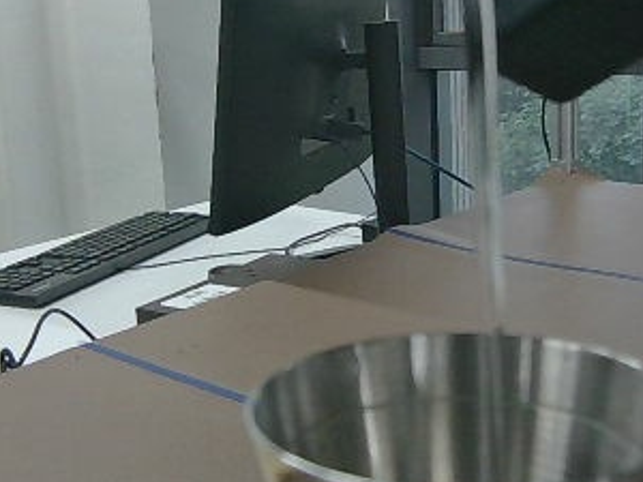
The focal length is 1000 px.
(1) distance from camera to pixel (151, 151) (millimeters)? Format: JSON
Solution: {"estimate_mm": 2486}
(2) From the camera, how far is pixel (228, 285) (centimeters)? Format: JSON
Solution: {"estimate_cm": 107.9}
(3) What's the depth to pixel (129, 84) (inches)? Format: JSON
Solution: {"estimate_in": 97.7}
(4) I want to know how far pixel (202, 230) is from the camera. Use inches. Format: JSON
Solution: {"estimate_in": 62.4}
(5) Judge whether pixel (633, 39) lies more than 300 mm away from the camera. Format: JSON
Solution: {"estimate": false}
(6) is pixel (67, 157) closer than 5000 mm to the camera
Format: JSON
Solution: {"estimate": true}
